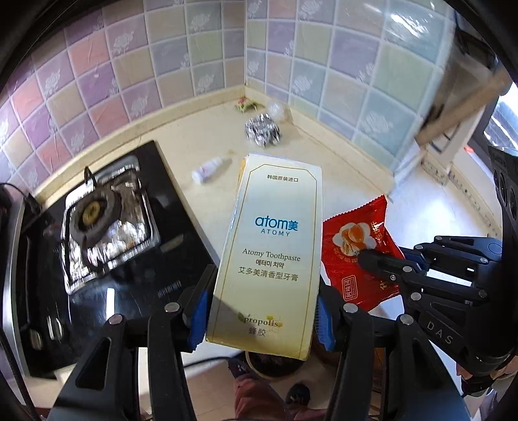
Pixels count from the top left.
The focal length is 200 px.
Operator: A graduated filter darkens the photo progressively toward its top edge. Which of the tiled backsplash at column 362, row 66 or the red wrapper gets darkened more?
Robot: The tiled backsplash.
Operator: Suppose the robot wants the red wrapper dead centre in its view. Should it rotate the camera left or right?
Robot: Right.
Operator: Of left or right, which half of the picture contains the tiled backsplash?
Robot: Right.
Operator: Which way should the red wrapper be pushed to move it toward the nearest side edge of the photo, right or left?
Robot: Right.
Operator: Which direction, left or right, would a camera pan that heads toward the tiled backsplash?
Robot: Right.
